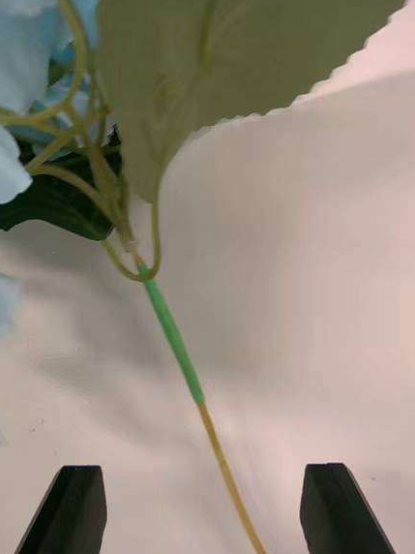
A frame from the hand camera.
what depth is point 371,276 at
I need it in meters. It's roughly 0.130 metres from the lens.
Estimate how far from the lens point 363,300 is. I need it in meters. Looks like 0.131 metres.
Give me the direct distance from point 261,88 to point 5,261. I need it in meters. Roughly 0.119 metres in a straight line.
Give the depth of point 5,261 relative to the camera. I need it in meters. I'd estimate 0.154 metres.
From this vantage point, how far off is point 118,354 (meters)? 0.148 metres from the camera.
Next, the distance between point 371,276 and point 107,310. I need it in meters. The distance is about 0.097 metres.
